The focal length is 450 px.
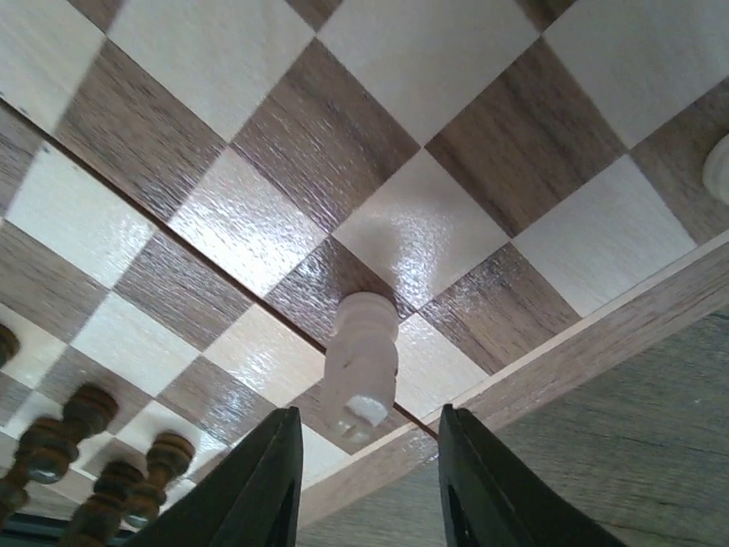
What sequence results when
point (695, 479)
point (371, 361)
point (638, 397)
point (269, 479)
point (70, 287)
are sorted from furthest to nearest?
point (695, 479)
point (638, 397)
point (70, 287)
point (371, 361)
point (269, 479)

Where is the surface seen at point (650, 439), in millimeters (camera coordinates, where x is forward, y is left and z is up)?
(171, -112, -64)

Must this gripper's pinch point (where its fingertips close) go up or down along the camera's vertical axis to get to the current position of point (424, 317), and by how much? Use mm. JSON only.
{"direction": "up", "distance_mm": 23}

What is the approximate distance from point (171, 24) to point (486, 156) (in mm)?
69

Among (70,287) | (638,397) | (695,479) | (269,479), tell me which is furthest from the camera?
(695,479)

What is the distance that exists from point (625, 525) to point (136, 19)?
26.1 cm

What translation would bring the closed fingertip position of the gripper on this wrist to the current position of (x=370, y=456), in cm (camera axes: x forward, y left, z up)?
(5.6, -0.1, -2.8)

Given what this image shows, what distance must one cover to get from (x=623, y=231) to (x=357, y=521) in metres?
0.186

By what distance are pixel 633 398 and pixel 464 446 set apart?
4.79 inches

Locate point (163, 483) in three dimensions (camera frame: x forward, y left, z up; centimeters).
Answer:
(14.7, 6.6, -7.0)

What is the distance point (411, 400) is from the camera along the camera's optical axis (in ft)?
0.441

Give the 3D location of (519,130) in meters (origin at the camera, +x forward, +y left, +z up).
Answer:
(0.092, -0.033, 0.030)

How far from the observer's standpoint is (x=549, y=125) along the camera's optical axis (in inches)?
3.57

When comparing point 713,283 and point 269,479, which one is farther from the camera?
point 713,283

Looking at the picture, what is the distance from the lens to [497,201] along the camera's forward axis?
0.328ft

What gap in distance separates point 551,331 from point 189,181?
0.099 m

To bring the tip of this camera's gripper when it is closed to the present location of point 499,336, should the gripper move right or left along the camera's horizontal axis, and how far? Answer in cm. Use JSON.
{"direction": "right", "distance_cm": 3.5}

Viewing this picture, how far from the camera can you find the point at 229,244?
11.2cm

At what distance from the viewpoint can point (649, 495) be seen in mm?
188

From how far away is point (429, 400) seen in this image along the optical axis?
13.4cm

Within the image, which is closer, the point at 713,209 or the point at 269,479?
the point at 269,479

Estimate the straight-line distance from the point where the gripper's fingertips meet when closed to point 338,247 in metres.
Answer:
0.044

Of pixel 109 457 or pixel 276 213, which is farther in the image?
pixel 109 457

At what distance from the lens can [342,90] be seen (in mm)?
91

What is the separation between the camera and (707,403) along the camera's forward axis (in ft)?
0.521

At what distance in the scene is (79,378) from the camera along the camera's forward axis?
0.144 metres

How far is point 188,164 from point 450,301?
72 mm
